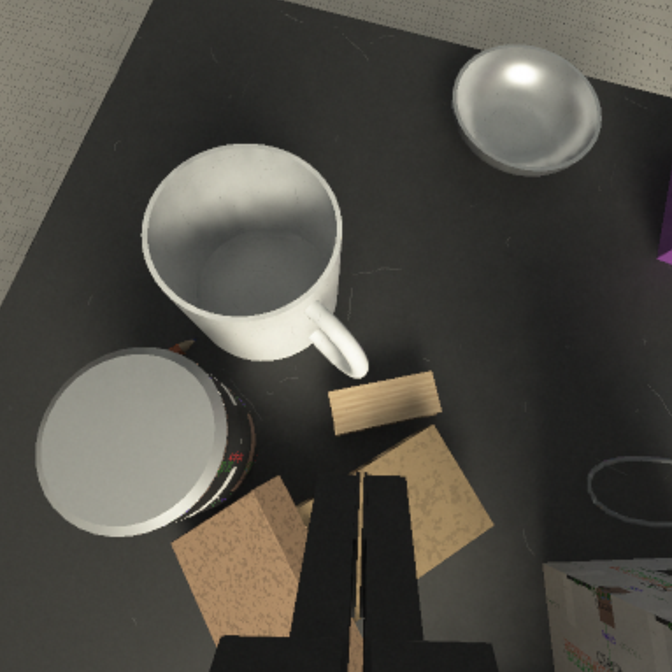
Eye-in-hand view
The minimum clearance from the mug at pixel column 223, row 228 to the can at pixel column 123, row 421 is 21 millimeters.
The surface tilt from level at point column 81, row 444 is 0 deg.
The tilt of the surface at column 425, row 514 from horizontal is 0 deg.
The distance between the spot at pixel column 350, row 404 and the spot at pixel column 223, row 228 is 140 millimeters.
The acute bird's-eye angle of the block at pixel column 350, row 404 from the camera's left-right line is 11 deg.
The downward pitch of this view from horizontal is 76 deg.
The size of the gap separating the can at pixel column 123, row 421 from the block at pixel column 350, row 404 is 45 millimeters.
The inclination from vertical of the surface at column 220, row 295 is 90 deg.
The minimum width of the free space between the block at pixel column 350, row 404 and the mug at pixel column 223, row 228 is 10 millimeters.
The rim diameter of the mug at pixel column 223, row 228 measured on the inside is 91 millimeters.
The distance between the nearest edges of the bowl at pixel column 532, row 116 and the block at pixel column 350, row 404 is 152 millimeters.
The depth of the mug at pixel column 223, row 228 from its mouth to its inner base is 93 millimeters.
